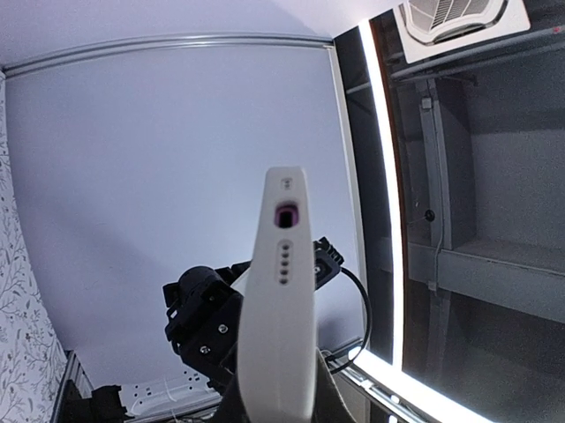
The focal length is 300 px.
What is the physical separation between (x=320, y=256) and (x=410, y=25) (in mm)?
2127

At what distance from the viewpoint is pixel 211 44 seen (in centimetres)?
71.3

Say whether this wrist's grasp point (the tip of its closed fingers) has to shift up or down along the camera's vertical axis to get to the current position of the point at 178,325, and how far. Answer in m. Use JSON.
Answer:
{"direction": "down", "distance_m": 0.039}

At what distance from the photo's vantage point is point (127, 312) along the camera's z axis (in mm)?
679

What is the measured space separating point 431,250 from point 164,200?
230.7cm

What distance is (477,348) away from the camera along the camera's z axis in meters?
2.38

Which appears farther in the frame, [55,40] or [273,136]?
[273,136]

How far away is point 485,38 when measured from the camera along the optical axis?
49.03 inches

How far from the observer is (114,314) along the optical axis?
0.66 metres

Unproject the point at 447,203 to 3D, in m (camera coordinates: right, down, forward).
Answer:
(1.373, -0.035, 2.214)

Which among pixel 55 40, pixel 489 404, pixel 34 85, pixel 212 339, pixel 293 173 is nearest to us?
pixel 293 173

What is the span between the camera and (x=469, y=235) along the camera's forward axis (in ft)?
7.70

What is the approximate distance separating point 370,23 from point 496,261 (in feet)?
6.63

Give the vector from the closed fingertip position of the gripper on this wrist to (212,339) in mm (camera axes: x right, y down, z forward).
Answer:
(-48, 43, 104)

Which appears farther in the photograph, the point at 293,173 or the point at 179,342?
the point at 179,342

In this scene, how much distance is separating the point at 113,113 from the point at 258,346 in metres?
0.73

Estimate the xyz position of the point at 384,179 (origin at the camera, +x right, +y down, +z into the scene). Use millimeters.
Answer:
(807, -216, 2220)

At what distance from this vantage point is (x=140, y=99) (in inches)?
25.66

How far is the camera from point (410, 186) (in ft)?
9.14

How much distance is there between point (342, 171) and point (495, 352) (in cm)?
274.9

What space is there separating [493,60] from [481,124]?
0.86 metres

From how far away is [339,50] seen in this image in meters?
2.55

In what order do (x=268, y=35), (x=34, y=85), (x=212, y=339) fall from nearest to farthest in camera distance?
(x=212, y=339) < (x=34, y=85) < (x=268, y=35)

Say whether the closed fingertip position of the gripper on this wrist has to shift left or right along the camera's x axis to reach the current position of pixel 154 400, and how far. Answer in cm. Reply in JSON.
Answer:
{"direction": "left", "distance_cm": 24.1}

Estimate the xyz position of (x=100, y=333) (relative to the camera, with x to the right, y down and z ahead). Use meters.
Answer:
(-0.471, 0.332, 0.647)

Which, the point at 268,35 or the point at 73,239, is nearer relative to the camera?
the point at 73,239

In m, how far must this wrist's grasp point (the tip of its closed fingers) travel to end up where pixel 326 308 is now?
0.92
